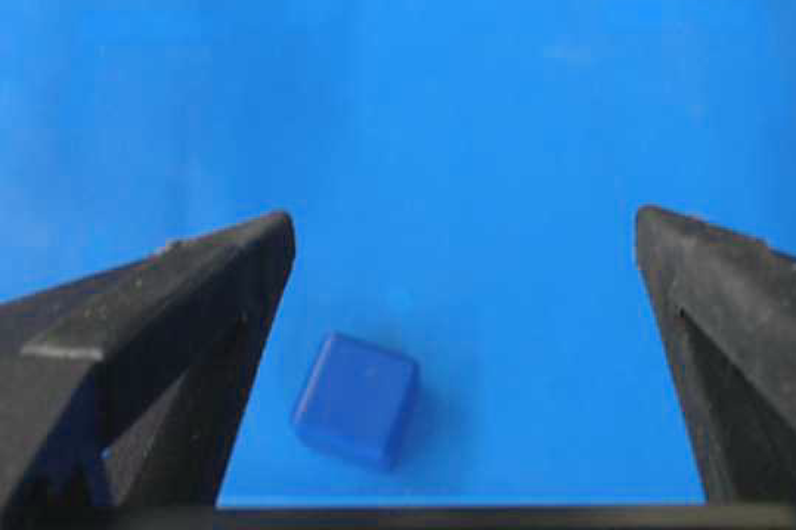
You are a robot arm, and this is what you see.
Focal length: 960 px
The true width of the block is 47 mm.
The block is at a depth of 371 mm.
